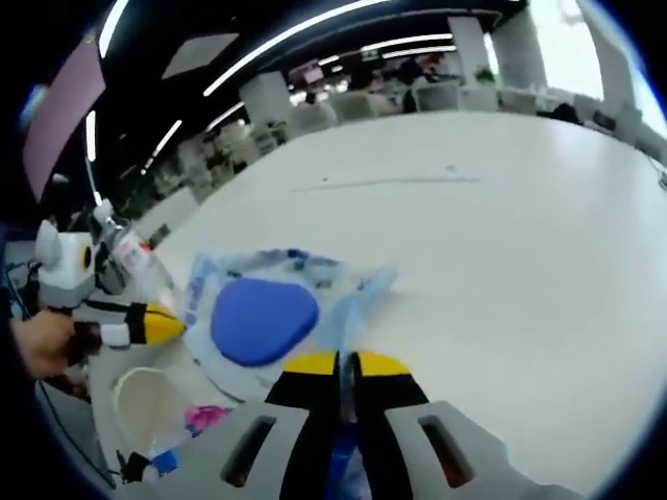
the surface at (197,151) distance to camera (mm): 3839
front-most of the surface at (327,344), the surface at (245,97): surface at (327,344)
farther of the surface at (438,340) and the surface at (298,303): surface at (298,303)
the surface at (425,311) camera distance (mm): 132
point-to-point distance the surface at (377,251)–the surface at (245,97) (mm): 5677
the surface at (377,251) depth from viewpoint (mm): 188
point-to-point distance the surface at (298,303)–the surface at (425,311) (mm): 88
